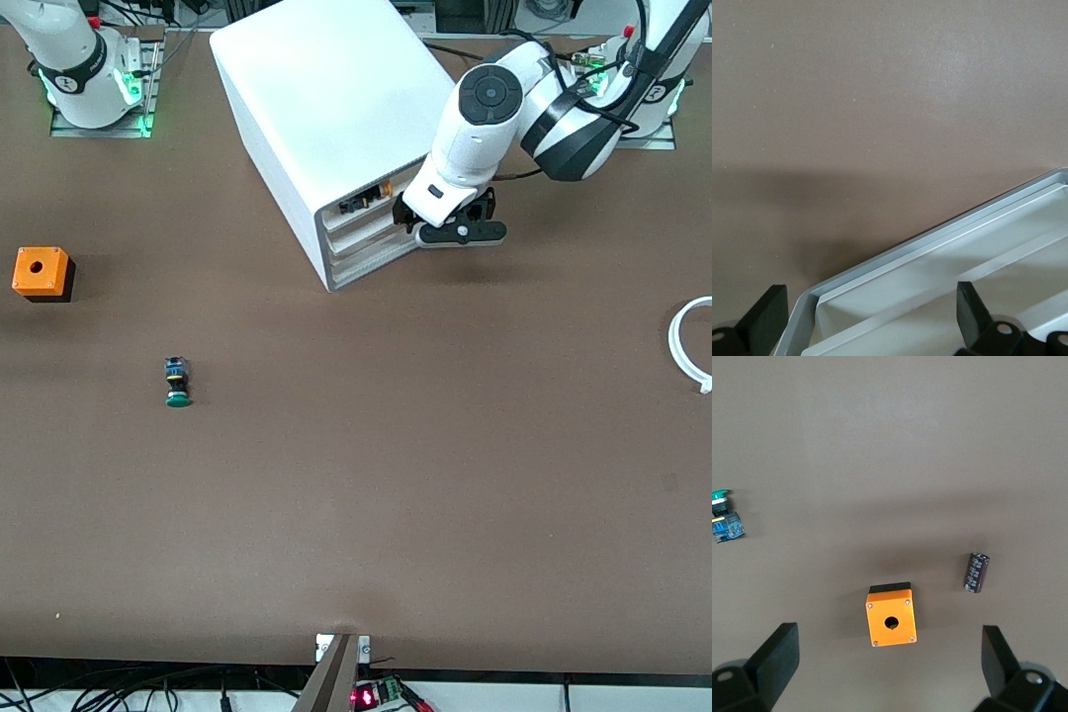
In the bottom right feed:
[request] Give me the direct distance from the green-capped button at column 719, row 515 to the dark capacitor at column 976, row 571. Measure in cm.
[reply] 41.5 cm
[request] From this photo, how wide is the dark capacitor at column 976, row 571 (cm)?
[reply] 3.4 cm
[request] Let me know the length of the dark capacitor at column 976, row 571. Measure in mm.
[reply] 69 mm
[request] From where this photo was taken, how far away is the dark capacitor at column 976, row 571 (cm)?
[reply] 51.7 cm
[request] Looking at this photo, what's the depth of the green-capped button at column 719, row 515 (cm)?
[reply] 47.9 cm
